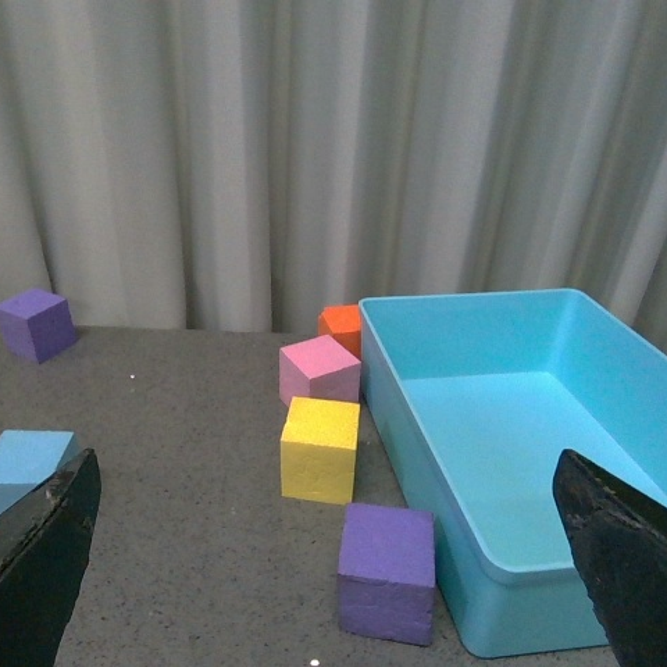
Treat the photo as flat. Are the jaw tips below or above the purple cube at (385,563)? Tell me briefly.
The jaw tips appear above the purple cube at (385,563) in the photo.
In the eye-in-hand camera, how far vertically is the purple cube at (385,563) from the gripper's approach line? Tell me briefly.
Around 22 cm down, I think.
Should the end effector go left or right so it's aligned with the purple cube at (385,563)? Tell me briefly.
Easy: right.
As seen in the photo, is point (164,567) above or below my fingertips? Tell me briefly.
In the photo, point (164,567) is below the fingertips.
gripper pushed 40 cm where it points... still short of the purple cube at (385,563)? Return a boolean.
false
